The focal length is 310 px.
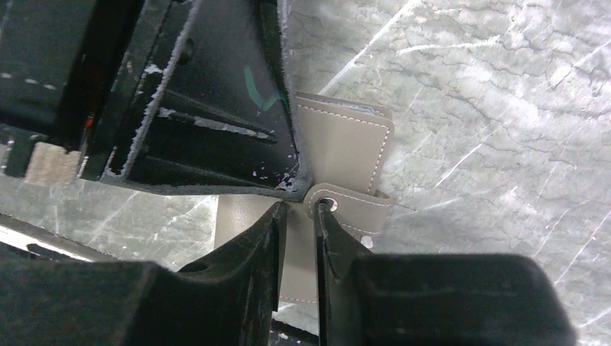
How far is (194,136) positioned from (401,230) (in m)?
0.12

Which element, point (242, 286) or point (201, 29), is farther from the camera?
point (201, 29)

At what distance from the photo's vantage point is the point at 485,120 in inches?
6.09

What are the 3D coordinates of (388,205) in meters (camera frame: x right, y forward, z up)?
(0.037, 0.149, -0.016)

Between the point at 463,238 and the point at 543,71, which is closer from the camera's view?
the point at 543,71

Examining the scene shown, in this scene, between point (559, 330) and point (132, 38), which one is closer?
point (559, 330)

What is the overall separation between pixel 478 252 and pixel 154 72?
7.48 inches

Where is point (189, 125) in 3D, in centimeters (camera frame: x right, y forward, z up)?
(-3.7, 9.4, 1.4)

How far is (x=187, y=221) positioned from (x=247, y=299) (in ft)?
0.40

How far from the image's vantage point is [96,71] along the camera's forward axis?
2.54 inches

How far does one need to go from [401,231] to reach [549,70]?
0.349 feet

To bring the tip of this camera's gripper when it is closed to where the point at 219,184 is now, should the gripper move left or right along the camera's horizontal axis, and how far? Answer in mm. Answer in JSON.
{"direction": "left", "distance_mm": 26}

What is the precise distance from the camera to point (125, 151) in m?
0.08

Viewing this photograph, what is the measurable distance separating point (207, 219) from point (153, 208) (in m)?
0.03

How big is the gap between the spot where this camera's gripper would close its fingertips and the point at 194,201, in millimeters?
62

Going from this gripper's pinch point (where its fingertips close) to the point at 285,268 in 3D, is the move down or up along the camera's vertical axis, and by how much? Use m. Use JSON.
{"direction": "down", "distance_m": 0.034}

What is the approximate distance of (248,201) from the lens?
0.517ft

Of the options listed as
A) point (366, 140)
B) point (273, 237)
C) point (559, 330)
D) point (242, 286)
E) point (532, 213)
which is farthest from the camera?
point (532, 213)

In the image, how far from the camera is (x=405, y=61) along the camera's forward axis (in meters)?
0.15

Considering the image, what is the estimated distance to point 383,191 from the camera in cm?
16.7

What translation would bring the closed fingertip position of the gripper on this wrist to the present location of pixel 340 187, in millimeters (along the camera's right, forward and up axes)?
(20, 2, 11)

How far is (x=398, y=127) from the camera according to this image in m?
0.16

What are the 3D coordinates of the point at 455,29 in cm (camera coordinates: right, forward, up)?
(6.6, 14.2, 6.5)

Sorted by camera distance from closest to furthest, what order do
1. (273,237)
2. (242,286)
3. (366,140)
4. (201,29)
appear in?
(242,286) → (201,29) → (273,237) → (366,140)

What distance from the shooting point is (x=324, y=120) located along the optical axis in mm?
141

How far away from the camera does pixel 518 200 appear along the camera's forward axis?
6.60 inches
